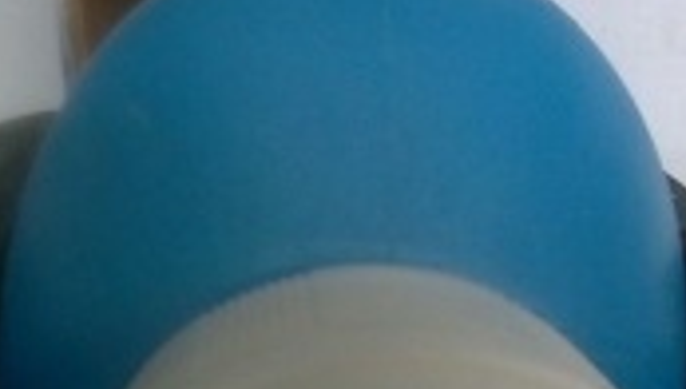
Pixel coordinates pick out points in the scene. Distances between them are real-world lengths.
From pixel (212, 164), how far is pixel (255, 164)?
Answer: 0.4 centimeters
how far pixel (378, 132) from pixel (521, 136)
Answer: 1.3 centimeters
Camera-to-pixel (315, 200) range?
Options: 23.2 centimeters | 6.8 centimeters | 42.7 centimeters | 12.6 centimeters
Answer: 6.8 centimeters
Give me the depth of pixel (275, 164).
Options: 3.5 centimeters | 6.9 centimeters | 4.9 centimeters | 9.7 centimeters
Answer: 6.9 centimeters
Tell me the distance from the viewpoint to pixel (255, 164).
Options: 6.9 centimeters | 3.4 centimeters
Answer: 6.9 centimeters
